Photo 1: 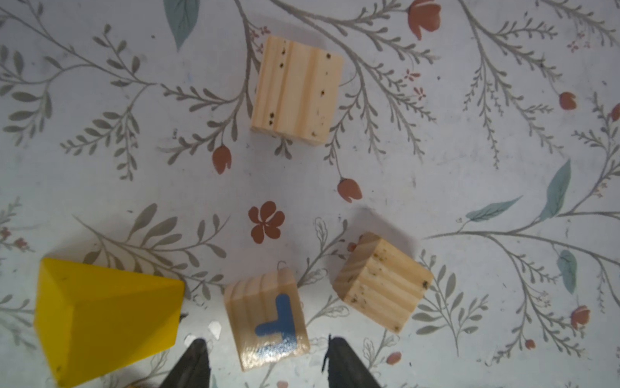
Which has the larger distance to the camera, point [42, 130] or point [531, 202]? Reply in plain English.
That's point [531, 202].
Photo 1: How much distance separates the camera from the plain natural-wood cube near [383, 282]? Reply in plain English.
Maybe 11.2 cm.
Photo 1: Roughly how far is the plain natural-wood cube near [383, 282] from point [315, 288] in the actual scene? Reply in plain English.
It's about 3.0 cm.
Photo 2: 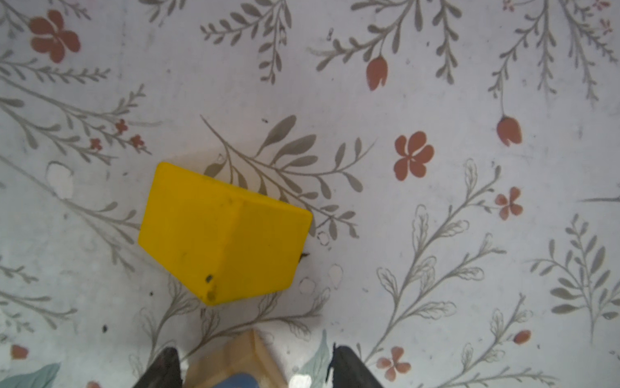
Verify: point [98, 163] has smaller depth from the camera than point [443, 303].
Yes.
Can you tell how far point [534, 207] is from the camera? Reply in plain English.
I'd say 12.9 cm.
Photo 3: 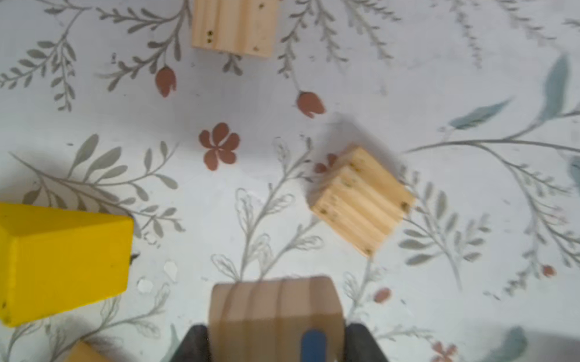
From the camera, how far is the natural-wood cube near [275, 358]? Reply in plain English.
That's 8.8 cm.
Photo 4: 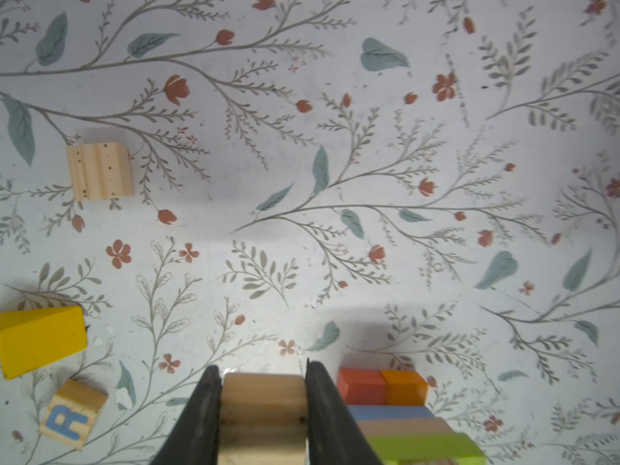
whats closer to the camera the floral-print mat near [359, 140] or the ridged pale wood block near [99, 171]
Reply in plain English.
The ridged pale wood block is closer.
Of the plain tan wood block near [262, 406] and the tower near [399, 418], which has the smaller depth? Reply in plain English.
The plain tan wood block, I think.
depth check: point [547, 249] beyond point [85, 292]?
Yes.
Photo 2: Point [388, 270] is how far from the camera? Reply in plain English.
The depth is 11.5 cm.
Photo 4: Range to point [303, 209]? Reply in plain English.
Maybe 17.7 cm.
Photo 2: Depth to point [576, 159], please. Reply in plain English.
Maybe 13.1 cm.
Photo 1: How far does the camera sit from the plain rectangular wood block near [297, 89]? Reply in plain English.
Approximately 9.6 cm.
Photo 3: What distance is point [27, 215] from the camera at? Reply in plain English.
Depth: 14.2 cm.
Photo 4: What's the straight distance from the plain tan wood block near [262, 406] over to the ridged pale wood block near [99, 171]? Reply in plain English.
14.6 cm
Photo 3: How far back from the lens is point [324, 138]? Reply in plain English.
Roughly 15.9 cm.
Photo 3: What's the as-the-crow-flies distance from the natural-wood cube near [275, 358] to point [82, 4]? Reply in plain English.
Roughly 13.1 cm in a straight line.
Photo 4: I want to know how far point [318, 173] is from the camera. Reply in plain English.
17.5 cm from the camera.
